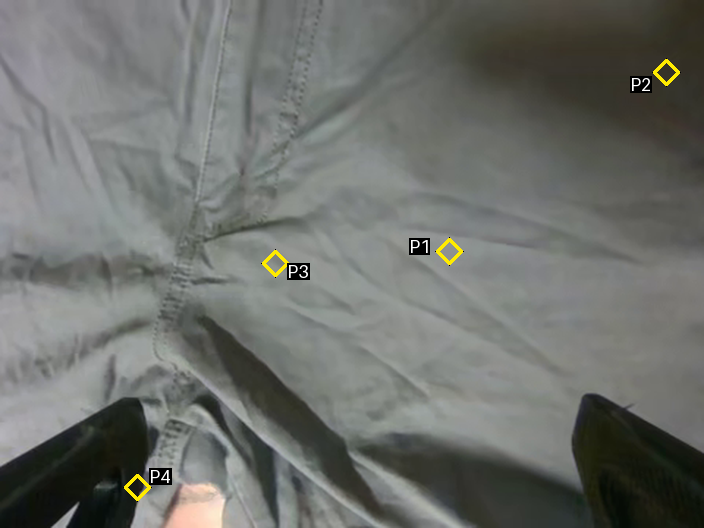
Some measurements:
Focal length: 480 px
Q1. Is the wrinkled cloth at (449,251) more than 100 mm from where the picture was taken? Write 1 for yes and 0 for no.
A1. 1

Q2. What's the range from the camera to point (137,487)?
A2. ~93 mm.

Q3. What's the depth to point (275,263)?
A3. ~240 mm.

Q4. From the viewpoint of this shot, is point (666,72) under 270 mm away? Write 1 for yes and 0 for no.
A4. 1

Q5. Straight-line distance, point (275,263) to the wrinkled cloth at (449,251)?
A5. ~86 mm.

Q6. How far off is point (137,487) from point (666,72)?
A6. ~240 mm.

